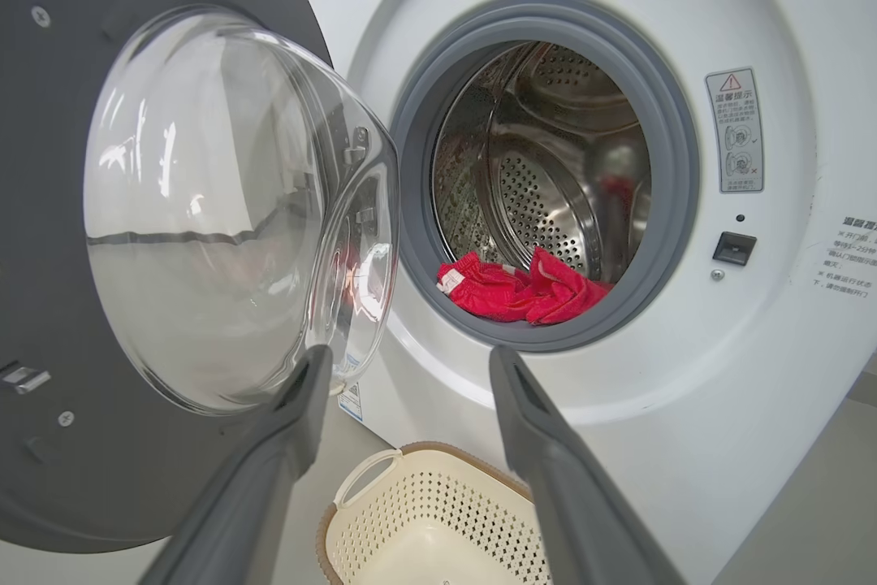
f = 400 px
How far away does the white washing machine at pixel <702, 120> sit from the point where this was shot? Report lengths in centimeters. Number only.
26.5

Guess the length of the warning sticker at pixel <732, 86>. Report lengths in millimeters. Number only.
79

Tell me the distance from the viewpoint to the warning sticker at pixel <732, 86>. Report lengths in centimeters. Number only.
24.7

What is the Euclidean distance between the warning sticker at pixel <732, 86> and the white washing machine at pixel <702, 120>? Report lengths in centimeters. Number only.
2.5

